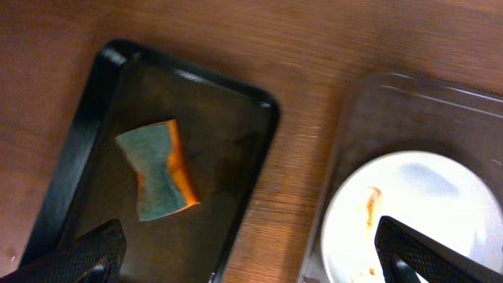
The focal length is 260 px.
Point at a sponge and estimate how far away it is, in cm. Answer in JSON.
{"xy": [160, 168], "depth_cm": 25.6}
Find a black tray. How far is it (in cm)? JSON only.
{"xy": [225, 158], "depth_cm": 28.4}
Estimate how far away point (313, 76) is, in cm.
28.6
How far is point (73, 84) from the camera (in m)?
0.287
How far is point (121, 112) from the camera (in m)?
0.285
